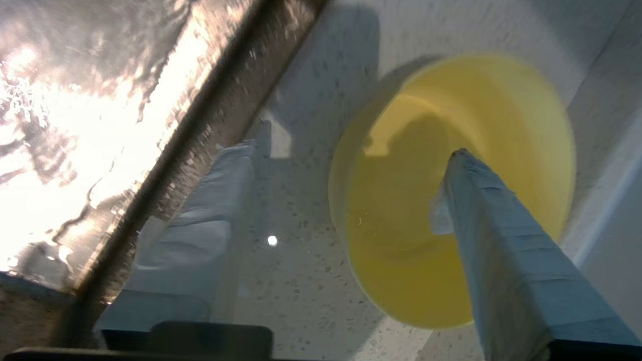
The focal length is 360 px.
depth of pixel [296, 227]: 0.195 m
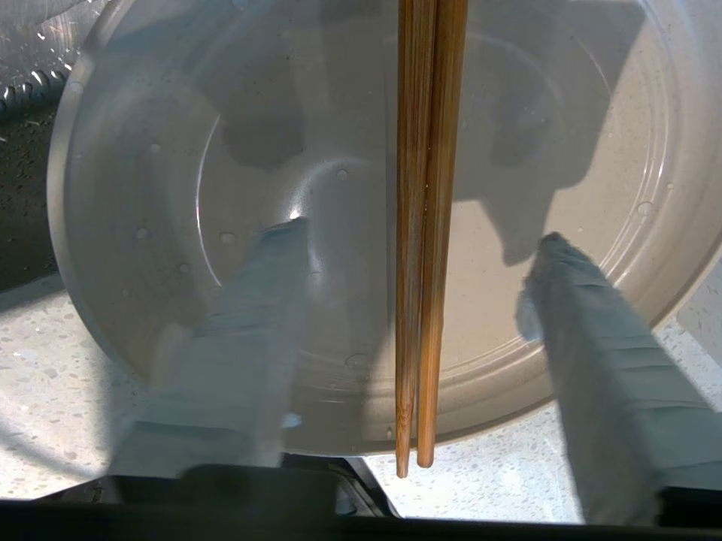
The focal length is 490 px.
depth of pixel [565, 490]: 0.320 m
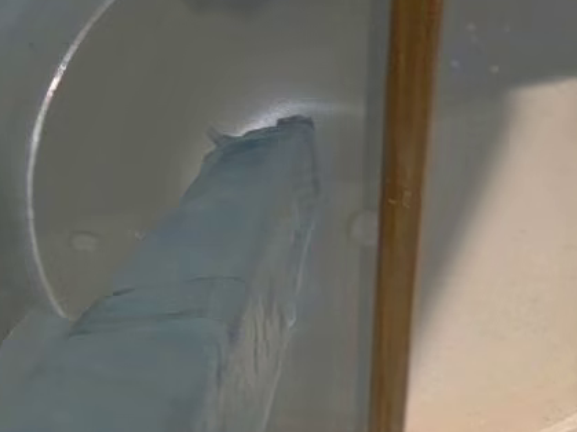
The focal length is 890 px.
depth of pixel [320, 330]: 0.195 m
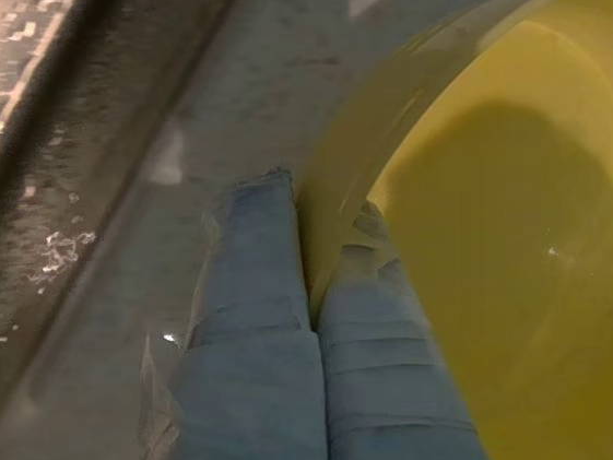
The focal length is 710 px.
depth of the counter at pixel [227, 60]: 0.186 m
